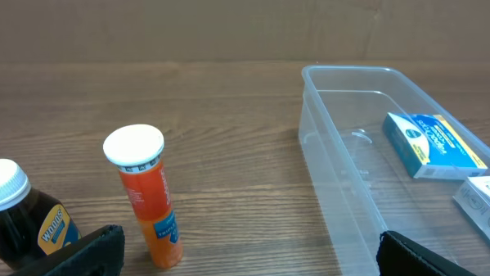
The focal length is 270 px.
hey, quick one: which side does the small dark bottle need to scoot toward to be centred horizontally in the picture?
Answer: right
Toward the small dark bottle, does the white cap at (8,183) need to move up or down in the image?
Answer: down
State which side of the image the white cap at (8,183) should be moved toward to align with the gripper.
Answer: right
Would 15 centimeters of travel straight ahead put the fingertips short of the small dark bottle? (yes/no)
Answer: No
